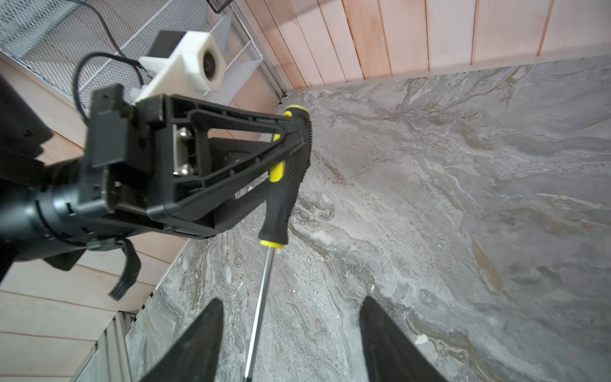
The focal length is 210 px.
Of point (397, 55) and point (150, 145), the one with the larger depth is point (397, 55).
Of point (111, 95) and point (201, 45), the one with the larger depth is point (201, 45).
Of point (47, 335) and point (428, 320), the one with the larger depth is point (47, 335).
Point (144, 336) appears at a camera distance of 43.5 cm.
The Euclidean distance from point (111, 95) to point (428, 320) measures 30.7 cm.
